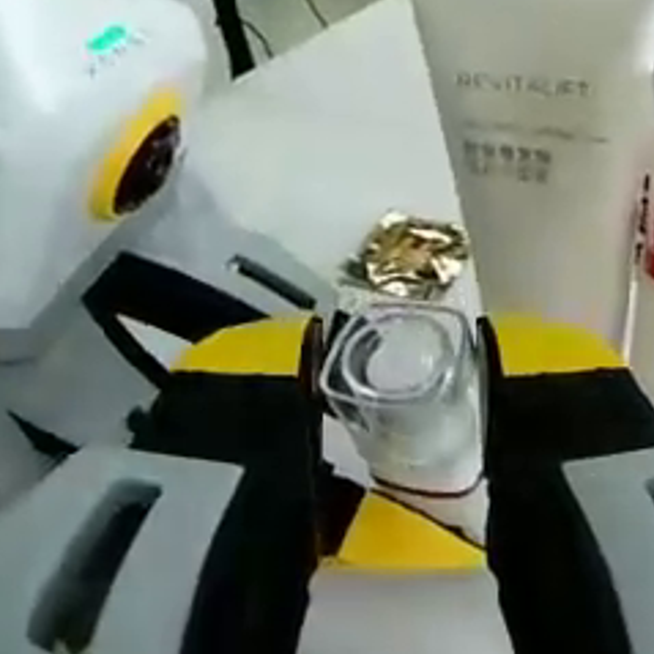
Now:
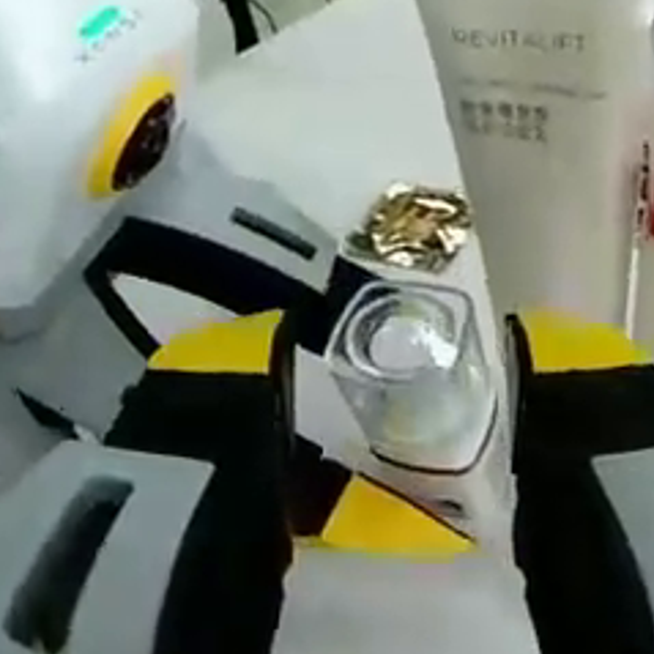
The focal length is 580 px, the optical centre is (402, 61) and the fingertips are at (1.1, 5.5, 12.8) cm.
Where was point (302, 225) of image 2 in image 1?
[300, 275]
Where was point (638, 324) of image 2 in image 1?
[634, 358]
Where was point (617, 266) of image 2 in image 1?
[615, 304]
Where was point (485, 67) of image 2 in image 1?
[489, 110]
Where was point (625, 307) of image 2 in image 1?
[622, 342]
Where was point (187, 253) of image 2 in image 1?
[182, 293]
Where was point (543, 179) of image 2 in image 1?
[543, 219]
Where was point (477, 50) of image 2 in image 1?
[481, 93]
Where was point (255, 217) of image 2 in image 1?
[253, 265]
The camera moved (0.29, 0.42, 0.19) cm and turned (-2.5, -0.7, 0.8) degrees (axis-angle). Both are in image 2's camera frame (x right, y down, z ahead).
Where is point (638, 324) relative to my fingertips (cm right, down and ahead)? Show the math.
Match in image 1: (634, 358)
Lens distortion: too large to triangulate
Estimated depth ≈ 13.3 cm
Right of the camera ≈ 6.3 cm
Down from the camera ≈ 7.0 cm
From the fingertips = (right, down, depth) − fingertips = (6.3, 7.0, 13.3) − (1.1, 5.5, 12.8) = (5.2, 1.5, 0.5) cm
If I closed now, would that point be between the fingertips? no
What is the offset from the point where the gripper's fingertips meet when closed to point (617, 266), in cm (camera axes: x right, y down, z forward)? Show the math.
Match in image 1: (615, 304)
Lens distortion: too large to triangulate
Estimated depth ≈ 13.6 cm
Right of the camera ≈ 5.6 cm
Down from the camera ≈ 5.3 cm
From the fingertips = (right, down, depth) − fingertips = (5.6, 5.3, 13.6) − (1.1, 5.5, 12.8) = (4.5, -0.2, 0.8) cm
If I closed now, would that point be between the fingertips? maybe
